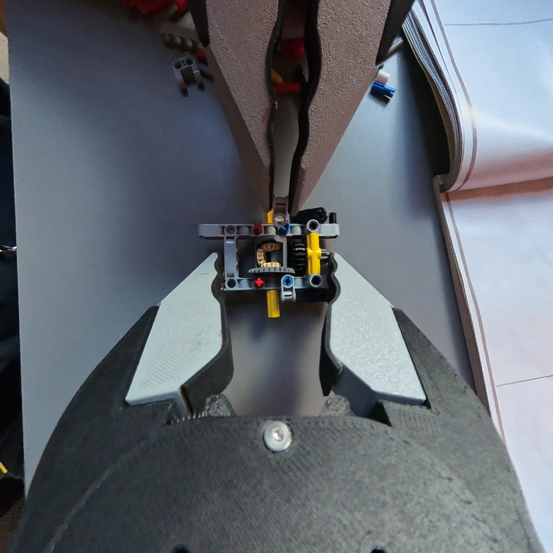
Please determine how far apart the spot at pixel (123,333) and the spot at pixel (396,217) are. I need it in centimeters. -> around 19.9 centimeters
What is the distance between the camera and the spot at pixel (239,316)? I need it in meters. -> around 0.154 meters
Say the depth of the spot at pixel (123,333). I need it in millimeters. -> around 153 millimeters
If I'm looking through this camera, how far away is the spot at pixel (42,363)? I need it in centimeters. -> around 15.2 centimeters
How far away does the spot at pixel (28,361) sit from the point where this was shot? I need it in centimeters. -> around 15.2 centimeters
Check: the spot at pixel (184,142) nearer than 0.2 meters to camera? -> yes
